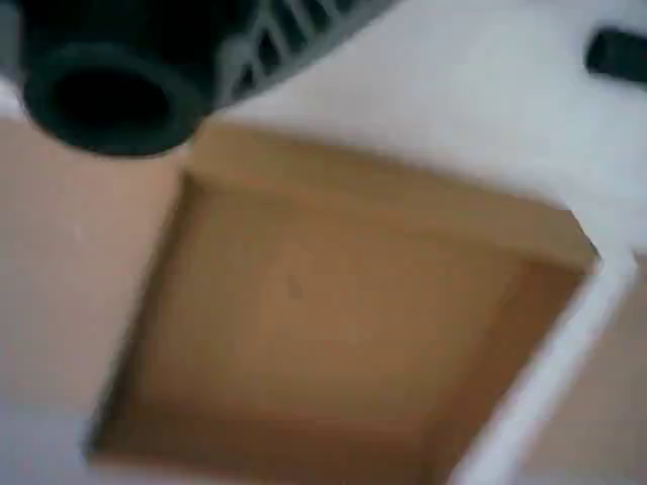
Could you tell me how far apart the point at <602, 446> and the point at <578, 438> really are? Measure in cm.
1.5 cm

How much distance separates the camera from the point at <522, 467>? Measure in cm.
27.0 cm

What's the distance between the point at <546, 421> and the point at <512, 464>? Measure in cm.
3.2 cm

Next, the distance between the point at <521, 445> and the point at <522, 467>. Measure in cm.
1.3 cm

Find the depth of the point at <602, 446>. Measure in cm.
27.1 cm

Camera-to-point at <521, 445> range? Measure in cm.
27.1 cm

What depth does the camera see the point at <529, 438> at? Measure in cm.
27.1 cm

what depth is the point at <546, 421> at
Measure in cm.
27.1 cm

